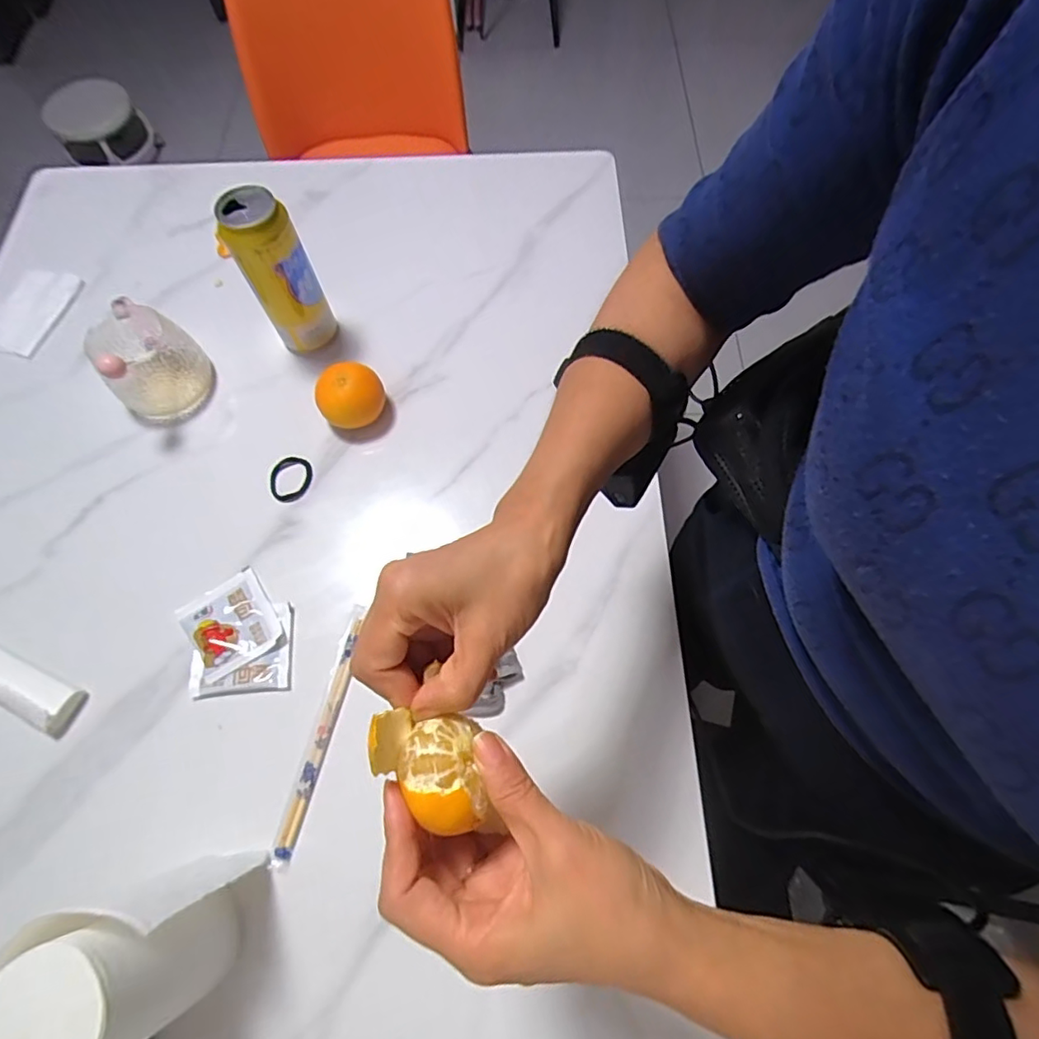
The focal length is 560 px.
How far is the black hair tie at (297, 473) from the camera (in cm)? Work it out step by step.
Edge pixels: (291, 456), (291, 503)
Actual size: about 4.9 cm
Size in pixels = 503 - 456 = 47 px
Depth = focal length * actual size / size in pixels = 560 * 4.9 / 47 = 58.4 cm
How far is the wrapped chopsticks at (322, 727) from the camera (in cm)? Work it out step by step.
Edge pixels: (363, 611), (277, 867)
Actual size: about 23.6 cm
Size in pixels = sqrt((363 - 277)^2 + (867 - 611)^2) = 270 px
Depth = focal length * actual size / size in pixels = 560 * 23.6 / 270 = 48.9 cm
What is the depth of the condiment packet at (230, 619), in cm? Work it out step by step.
Edge pixels: (192, 645), (272, 602)
Actual size: about 8.4 cm
Size in pixels = sqrt((272 - 192)^2 + (645 - 602)^2) = 91 px
Depth = focal length * actual size / size in pixels = 560 * 8.4 / 91 = 51.7 cm
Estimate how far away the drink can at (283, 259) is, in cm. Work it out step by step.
Edge pixels: (231, 188), (313, 351)
Actual size: about 19.0 cm
Size in pixels = sqrt((313 - 231)^2 + (351 - 188)^2) = 182 px
Depth = focal length * actual size / size in pixels = 560 * 19.0 / 182 = 58.5 cm
